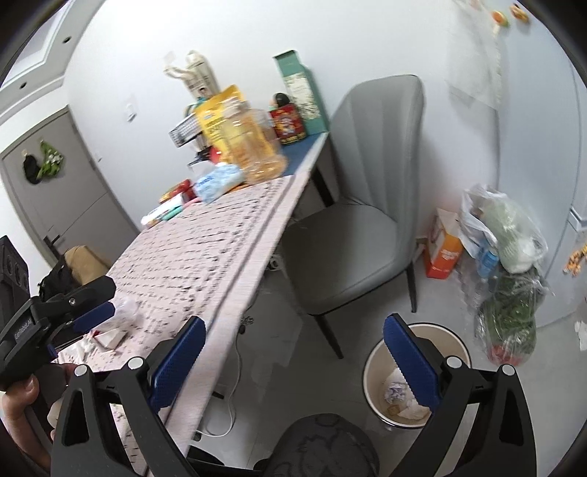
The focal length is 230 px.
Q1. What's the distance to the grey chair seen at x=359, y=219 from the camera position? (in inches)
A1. 30.8

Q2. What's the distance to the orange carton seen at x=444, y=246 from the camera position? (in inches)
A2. 31.2

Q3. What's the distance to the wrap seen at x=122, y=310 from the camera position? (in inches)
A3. 11.1

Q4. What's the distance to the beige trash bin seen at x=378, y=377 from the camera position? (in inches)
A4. 19.6

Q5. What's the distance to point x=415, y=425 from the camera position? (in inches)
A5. 11.2

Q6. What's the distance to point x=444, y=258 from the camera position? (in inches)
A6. 32.8

